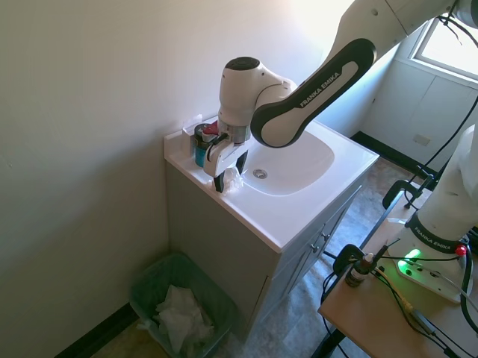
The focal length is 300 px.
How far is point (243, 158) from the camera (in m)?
0.823
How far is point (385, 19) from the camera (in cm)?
47.4
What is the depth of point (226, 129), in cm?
67.4
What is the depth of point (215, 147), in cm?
67.0
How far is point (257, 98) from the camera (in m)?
0.633
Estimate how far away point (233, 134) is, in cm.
67.7
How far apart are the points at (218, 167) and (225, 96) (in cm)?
16.5
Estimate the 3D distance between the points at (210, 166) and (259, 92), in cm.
20.0
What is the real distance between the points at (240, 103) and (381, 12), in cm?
28.9
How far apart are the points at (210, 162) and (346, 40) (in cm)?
36.5
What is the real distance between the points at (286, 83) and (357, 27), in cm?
17.3
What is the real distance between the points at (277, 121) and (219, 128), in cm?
18.9
